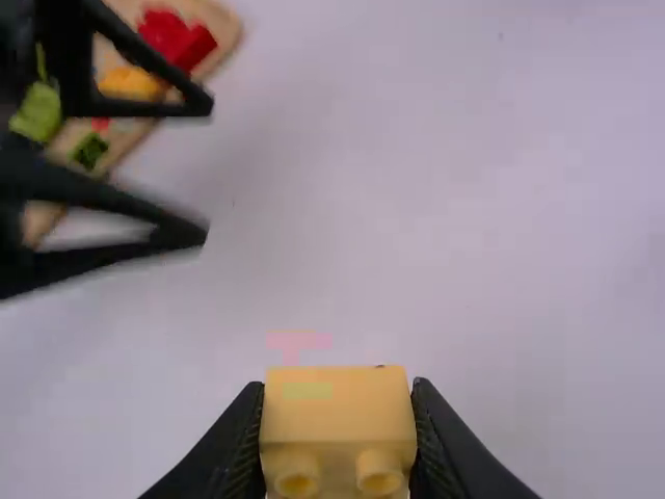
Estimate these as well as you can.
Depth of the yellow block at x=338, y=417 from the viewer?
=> About 84 mm
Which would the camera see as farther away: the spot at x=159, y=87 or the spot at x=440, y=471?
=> The spot at x=159, y=87
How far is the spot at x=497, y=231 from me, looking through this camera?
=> About 252 mm
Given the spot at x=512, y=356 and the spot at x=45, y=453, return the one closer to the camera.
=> The spot at x=512, y=356
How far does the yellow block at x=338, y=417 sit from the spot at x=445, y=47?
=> About 317 mm
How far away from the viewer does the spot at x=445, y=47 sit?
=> About 317 mm
